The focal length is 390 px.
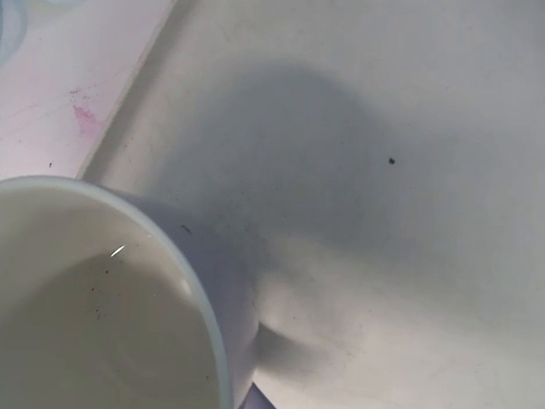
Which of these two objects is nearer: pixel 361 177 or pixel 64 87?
pixel 361 177

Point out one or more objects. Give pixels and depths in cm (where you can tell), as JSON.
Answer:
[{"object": "lavender mug", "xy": [55, 350]}, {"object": "tray", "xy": [540, 169], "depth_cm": 16.7}]

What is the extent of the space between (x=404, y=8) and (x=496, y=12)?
3.6 cm

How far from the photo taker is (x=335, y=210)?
0.170 metres

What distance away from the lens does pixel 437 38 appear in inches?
7.00

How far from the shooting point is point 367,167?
0.172 meters

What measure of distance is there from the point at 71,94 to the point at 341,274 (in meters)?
0.153

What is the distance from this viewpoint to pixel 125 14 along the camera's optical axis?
7.70 inches

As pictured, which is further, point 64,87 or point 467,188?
point 64,87

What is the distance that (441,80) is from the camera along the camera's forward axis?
0.175 m

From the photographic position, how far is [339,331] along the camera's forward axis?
0.533 ft

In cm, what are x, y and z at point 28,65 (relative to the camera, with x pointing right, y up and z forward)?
(-12.5, 6.5, 19.6)

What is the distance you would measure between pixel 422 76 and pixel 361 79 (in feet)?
0.081

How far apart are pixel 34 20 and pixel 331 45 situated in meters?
0.150

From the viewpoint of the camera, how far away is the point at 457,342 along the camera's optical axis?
15.8 centimetres

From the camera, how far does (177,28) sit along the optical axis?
189 millimetres

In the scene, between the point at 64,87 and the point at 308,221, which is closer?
the point at 308,221

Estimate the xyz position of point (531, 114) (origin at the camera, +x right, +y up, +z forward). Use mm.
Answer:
(102, 32, 170)
